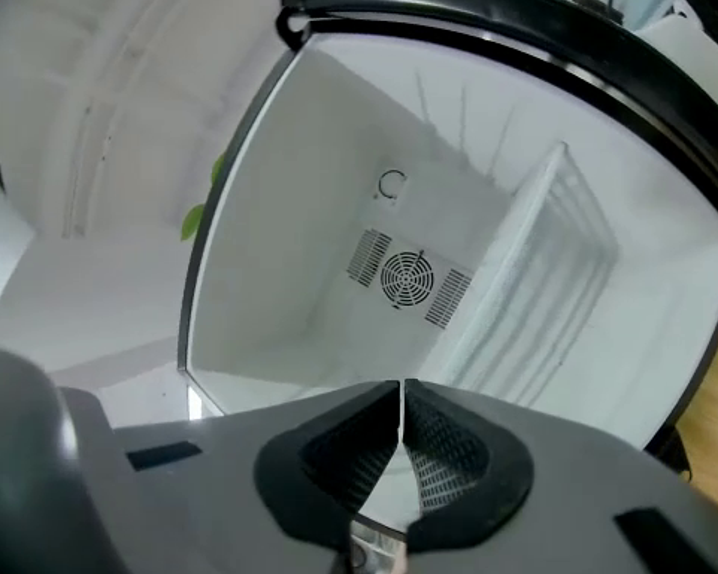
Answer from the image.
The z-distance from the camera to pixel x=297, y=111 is 179 mm.
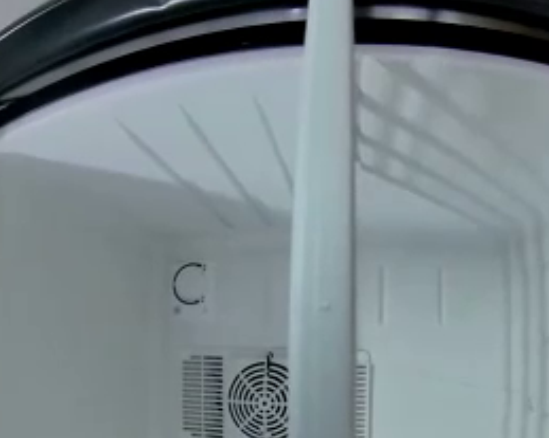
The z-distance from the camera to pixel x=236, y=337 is 306 mm.
